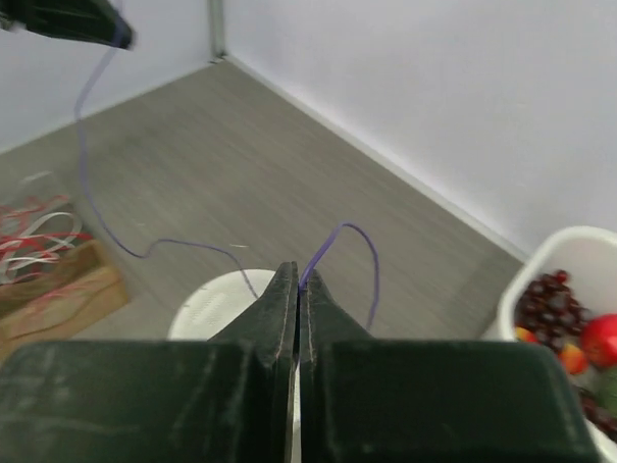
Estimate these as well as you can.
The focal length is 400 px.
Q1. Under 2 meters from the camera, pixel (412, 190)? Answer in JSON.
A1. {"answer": true}

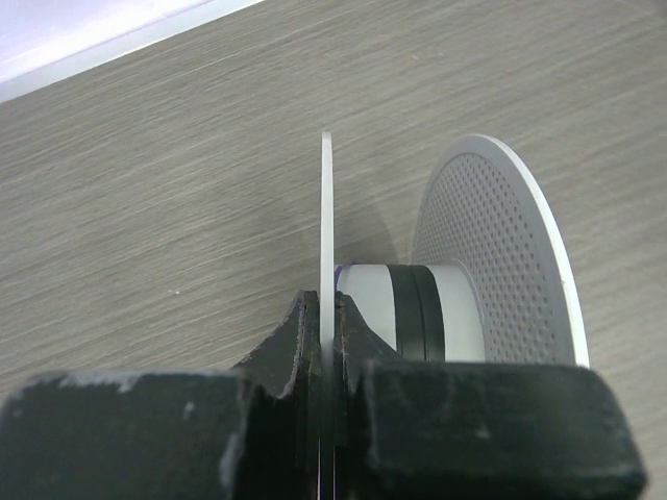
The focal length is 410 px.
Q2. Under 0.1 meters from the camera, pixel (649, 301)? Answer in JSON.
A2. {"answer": false}

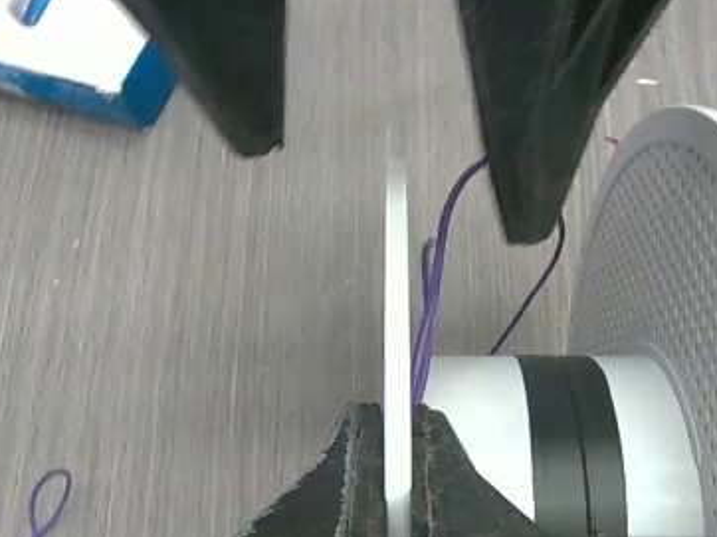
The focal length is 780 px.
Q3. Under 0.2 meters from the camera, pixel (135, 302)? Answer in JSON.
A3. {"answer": false}

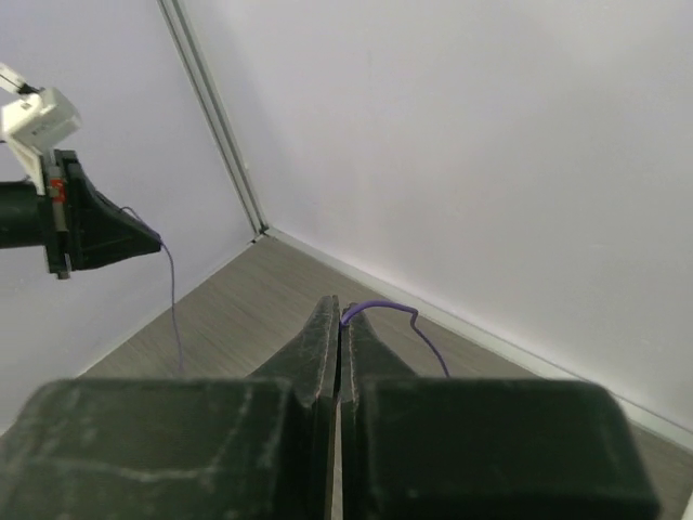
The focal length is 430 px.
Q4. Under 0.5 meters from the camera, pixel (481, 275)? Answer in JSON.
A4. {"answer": false}

